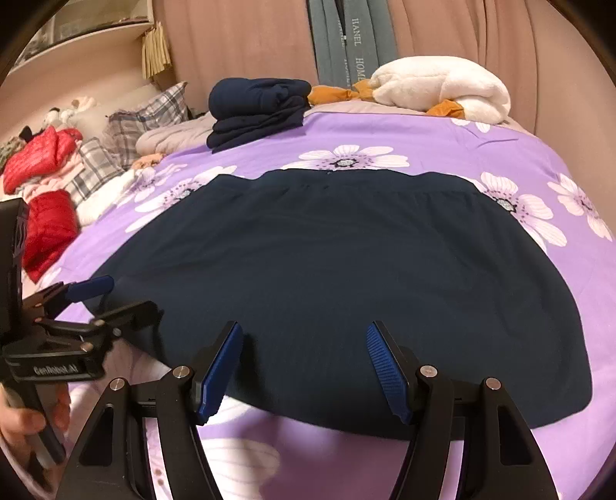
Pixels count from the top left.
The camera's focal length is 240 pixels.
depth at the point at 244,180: 37.3 centimeters.
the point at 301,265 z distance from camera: 19.0 centimeters.
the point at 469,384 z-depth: 6.5 centimeters.
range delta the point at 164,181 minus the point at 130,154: -24.7 centimeters.
